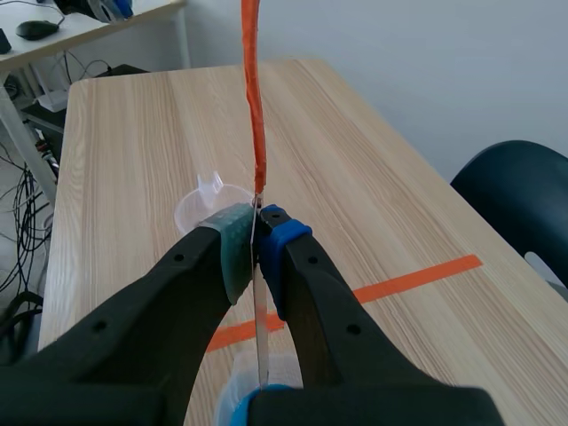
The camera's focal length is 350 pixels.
The depth of the point at (x=298, y=75) is 83cm.
From the lens, the point at (x=176, y=266) is about 8cm away.
The point at (x=112, y=123) sits deeper in the scene than the point at (x=82, y=292), by 24cm.
The distance between the lens and the point at (x=189, y=78) is 79cm.
Looking through the camera, the point at (x=350, y=99) is about 76cm away.
The distance from the point at (x=82, y=292) to the point at (x=298, y=75) is 65cm.
From the lens, the point at (x=88, y=259) is about 44cm away.
